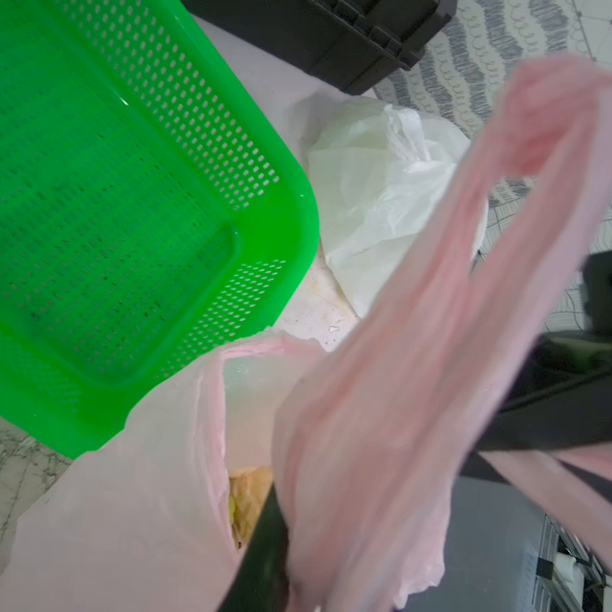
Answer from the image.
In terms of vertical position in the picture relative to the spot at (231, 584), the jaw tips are further up.
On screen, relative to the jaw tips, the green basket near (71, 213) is higher.
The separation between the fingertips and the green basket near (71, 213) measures 29.0cm.
